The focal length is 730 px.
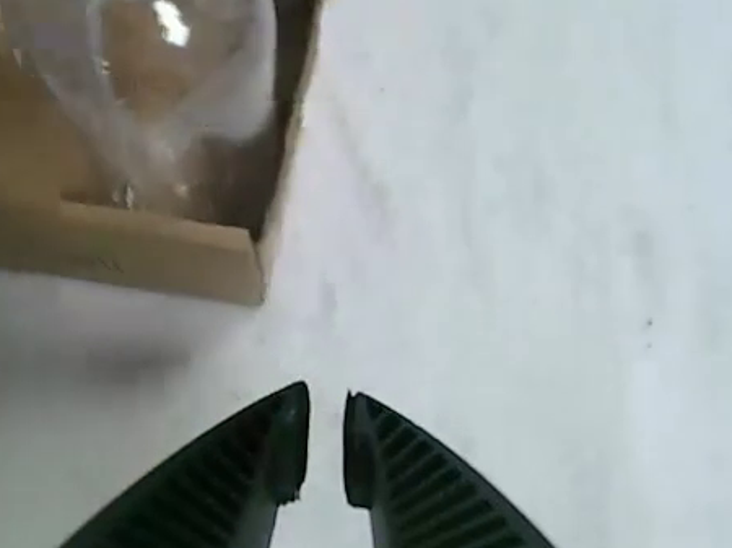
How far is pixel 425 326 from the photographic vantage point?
229mm

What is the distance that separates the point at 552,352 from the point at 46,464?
0.507ft

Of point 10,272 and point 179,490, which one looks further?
point 10,272

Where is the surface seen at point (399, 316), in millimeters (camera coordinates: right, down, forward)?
(10, 13, 230)

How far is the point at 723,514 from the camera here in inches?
8.69

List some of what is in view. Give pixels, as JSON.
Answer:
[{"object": "clear bottle", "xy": [160, 51]}]

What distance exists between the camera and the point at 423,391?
0.734ft

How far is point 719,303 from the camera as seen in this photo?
0.242m

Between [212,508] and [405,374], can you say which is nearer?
[212,508]

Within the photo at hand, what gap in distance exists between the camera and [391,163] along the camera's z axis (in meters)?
0.243

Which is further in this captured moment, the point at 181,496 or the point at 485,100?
the point at 485,100

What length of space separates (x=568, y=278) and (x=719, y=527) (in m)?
0.087

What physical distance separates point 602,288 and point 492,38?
0.313 feet

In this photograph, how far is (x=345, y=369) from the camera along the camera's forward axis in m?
0.223

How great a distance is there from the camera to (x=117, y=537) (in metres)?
0.092

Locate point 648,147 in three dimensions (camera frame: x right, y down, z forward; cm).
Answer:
(9.6, -4.3, 25.5)

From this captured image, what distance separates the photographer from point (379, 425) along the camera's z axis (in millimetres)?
125
